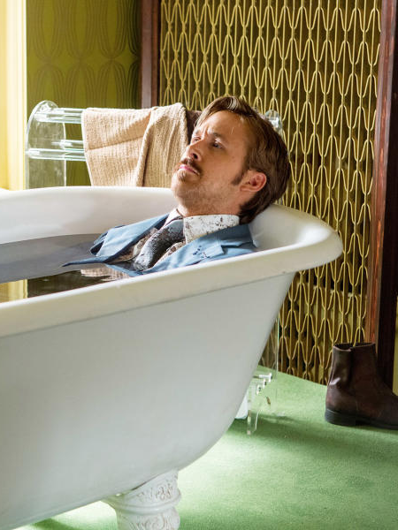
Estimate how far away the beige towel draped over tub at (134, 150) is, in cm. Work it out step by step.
Endpoints: (83, 143), (188, 143)
Actual span ≈ 29.8 cm
Apparent span = 188 − 83 = 105 px
Focal length ≈ 930 px
Distance = focal length × actual span / apparent span = 930 × 29.8 / 105 = 263.9 cm
